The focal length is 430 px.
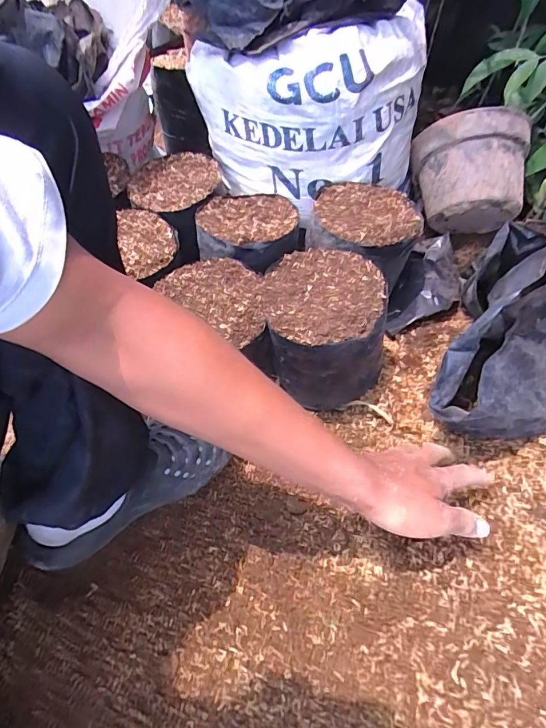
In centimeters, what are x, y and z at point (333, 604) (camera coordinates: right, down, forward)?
(6.0, 24.5, 48.8)

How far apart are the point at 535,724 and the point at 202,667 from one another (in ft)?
0.92

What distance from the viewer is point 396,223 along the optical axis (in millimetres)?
591

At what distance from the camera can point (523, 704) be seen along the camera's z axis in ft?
1.24

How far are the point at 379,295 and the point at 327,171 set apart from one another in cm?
25.3

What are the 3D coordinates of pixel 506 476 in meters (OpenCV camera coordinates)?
(0.251, 0.117, 0.505)

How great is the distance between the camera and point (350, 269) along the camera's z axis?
1.796 ft

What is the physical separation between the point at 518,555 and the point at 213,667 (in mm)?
314

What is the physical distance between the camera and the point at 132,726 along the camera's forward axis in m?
0.44

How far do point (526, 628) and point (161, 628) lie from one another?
337 millimetres

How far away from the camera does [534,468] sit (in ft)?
1.65

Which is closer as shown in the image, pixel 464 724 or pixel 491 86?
pixel 464 724

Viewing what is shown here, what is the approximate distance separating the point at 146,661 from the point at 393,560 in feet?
0.89

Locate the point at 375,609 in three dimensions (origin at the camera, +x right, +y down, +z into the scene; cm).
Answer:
(9.9, 23.8, 46.7)

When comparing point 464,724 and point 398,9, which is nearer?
point 464,724

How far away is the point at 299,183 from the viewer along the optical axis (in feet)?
2.13

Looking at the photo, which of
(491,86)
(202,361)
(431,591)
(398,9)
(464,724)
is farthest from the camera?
(491,86)

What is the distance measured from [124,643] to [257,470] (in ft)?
0.75

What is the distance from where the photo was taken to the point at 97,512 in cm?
42.7

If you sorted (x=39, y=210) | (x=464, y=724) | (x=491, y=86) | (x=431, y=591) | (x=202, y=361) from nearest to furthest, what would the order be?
(x=39, y=210) → (x=202, y=361) → (x=464, y=724) → (x=431, y=591) → (x=491, y=86)

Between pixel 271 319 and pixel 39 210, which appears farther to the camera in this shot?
pixel 271 319

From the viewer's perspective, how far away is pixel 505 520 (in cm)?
48.2

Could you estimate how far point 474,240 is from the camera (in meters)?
0.77
